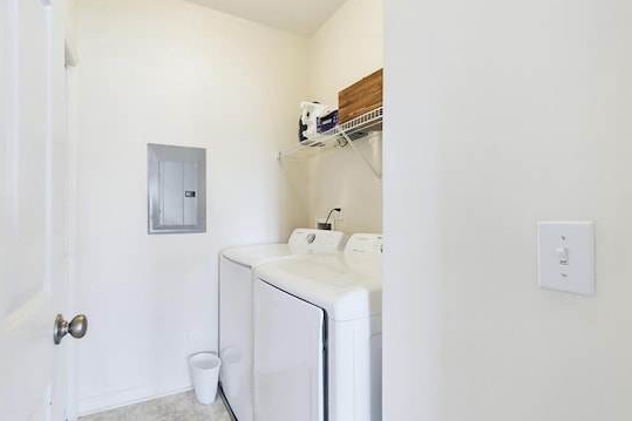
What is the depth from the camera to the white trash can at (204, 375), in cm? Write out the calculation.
Opposite edges: (204, 351), (204, 404)
Real span parallel to the image plane ~ 35.8 cm
Span in the image = 404 - 351 = 53 px
Focal length ~ 300 px
Distance from the camera = focal length * real span / span in the image = 300 * 35.8 / 53 = 202.6 cm
